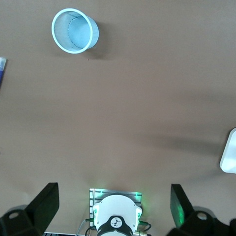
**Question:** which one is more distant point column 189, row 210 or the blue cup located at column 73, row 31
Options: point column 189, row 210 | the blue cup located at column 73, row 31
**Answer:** the blue cup located at column 73, row 31

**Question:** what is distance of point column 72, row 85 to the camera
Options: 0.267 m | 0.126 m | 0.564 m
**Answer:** 0.564 m

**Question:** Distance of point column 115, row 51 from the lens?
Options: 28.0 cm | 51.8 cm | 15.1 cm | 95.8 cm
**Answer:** 51.8 cm

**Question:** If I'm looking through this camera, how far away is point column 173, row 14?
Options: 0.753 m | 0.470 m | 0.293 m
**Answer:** 0.470 m

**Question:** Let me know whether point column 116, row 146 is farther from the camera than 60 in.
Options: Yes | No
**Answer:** No

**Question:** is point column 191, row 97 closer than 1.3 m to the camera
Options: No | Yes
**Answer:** Yes

